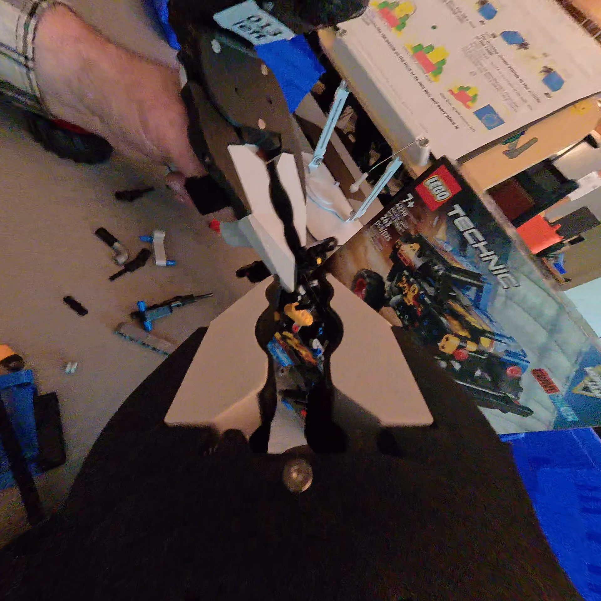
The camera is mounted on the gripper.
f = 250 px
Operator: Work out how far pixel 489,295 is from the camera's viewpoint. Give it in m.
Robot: Around 0.231 metres.
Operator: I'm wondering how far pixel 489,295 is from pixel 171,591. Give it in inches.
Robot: About 10.9 inches apart.
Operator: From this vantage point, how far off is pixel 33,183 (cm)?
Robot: 19.5 centimetres, roughly.
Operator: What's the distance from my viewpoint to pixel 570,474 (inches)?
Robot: Looks like 16.4 inches.
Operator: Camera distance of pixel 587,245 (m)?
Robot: Approximately 4.909 metres.
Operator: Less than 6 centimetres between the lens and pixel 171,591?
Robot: yes
